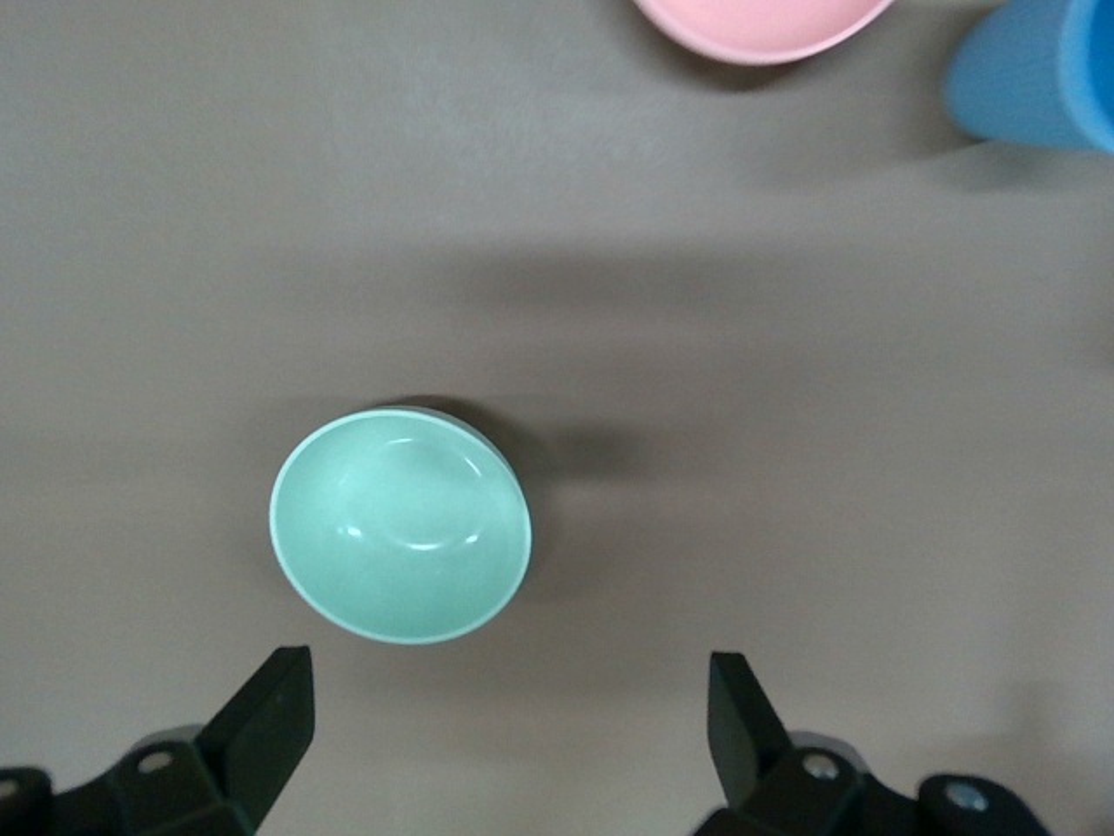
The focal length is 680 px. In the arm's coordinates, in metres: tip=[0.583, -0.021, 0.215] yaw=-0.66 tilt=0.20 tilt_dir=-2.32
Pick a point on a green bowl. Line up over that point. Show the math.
Green bowl: at (401, 518)
Spot straight below the gripper: (544, 404)
Offset right in the picture: about -0.084 m
Offset up in the picture: about -0.066 m
Picture right, in the arm's axes = (cos(yaw), sin(yaw)) = (cos(-0.66), sin(-0.66)) = (0.790, -0.613)
Picture up, in the arm's axes = (-sin(yaw), cos(yaw)) = (0.613, 0.790)
Move = offset right * picture right + offset up * picture up = -0.084 * (0.790, -0.613) + (-0.066) * (0.613, 0.790) = (-0.107, -0.001) m
New position = tip + move = (0.583, -0.021) + (-0.107, -0.001) = (0.476, -0.022) m
Length of the move = sqrt((-0.107)^2 + (-0.001)^2) = 0.107 m
Lined up already (within 0.02 m)? 0.107 >= 0.02, so no
